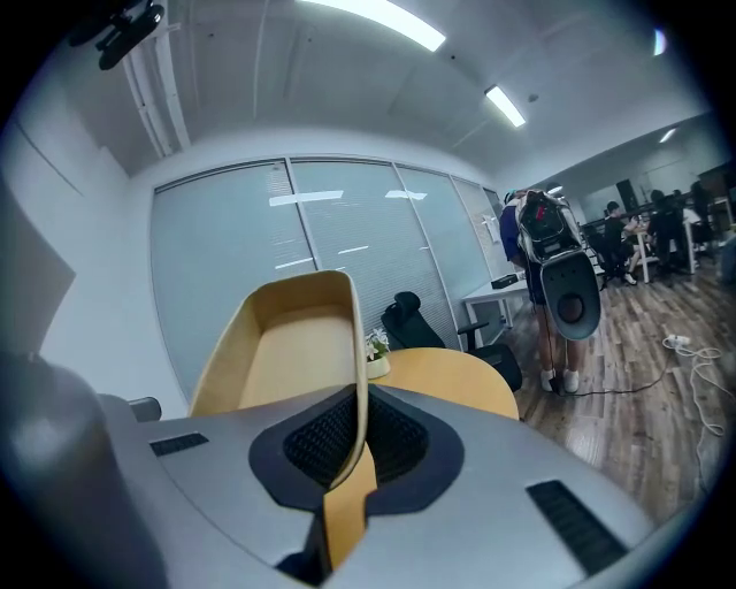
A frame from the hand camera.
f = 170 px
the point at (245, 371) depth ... 5.4in
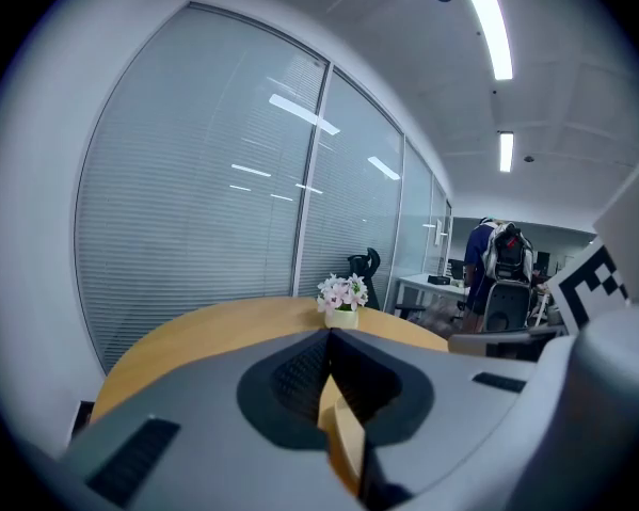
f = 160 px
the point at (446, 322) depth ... 80.1in
